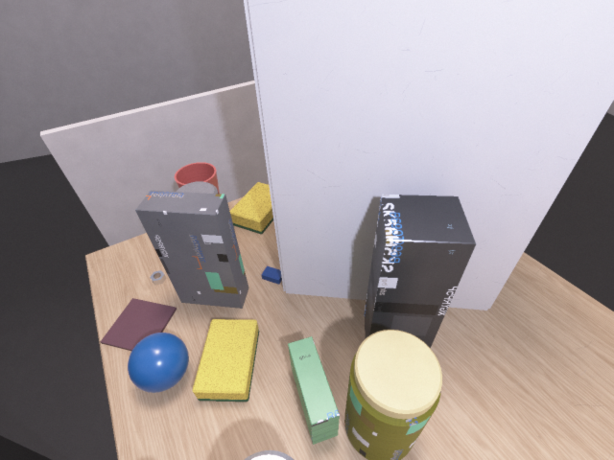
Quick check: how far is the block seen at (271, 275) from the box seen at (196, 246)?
~0.146 m

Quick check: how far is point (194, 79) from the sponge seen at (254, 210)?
~2.259 m

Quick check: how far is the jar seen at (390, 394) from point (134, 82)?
~2.710 m

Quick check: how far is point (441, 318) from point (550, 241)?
~1.692 m

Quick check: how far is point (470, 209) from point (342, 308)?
~0.222 m

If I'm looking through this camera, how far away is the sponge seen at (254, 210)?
~0.603 m

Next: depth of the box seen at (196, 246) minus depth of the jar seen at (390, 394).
~0.148 m

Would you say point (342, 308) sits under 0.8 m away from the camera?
Yep

